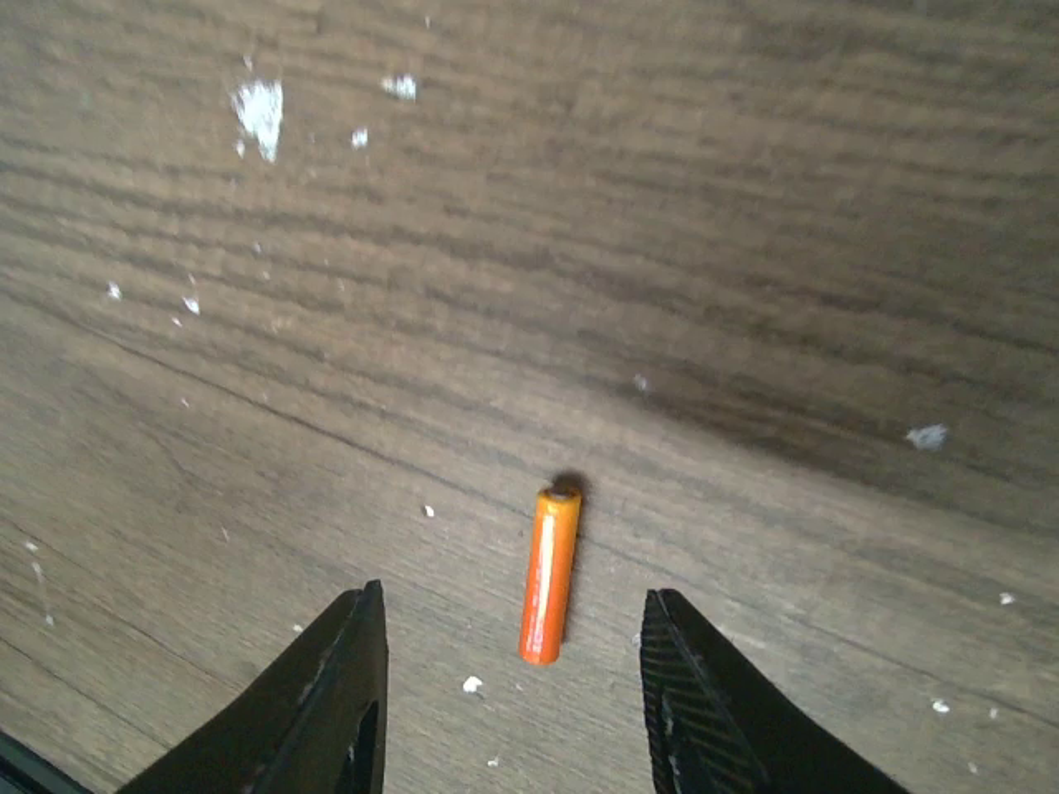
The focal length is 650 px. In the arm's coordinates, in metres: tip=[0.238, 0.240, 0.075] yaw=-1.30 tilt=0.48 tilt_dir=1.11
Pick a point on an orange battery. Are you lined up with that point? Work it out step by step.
Orange battery: at (550, 571)
Going straight down, the gripper lands at: (629, 514)
Offset right in the picture: about -0.016 m
Offset up in the picture: about -0.014 m
Picture right, in the arm's axes = (cos(yaw), sin(yaw)) = (cos(-1.30), sin(-1.30)) = (0.267, -0.964)
Picture up, in the arm's axes = (-sin(yaw), cos(yaw)) = (0.964, 0.267)
Move = offset right * picture right + offset up * picture up = -0.016 * (0.267, -0.964) + (-0.014) * (0.964, 0.267) = (-0.018, 0.012) m
Target = tip + move = (0.238, 0.240) + (-0.018, 0.012) = (0.220, 0.252) m
Distance to move = sqrt((-0.018)^2 + 0.012^2) = 0.022 m
Lined up (within 0.02 m)? 0.022 >= 0.02, so no
